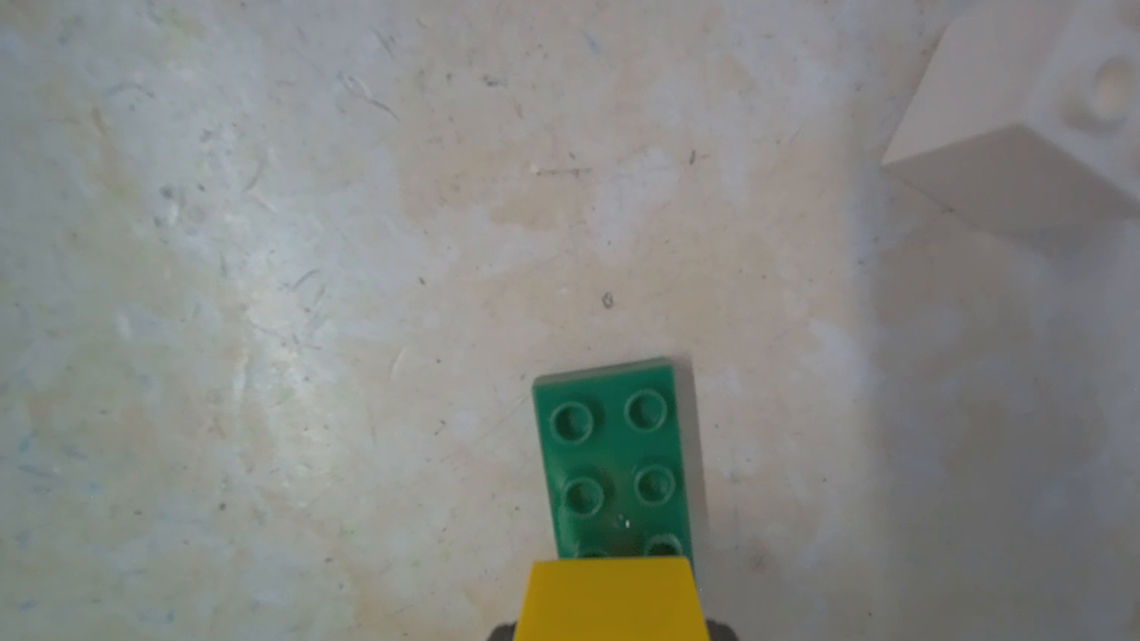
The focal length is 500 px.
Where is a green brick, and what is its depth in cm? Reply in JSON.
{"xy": [608, 426], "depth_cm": 11.1}
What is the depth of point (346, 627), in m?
0.13
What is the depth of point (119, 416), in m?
0.11
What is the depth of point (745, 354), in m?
0.12
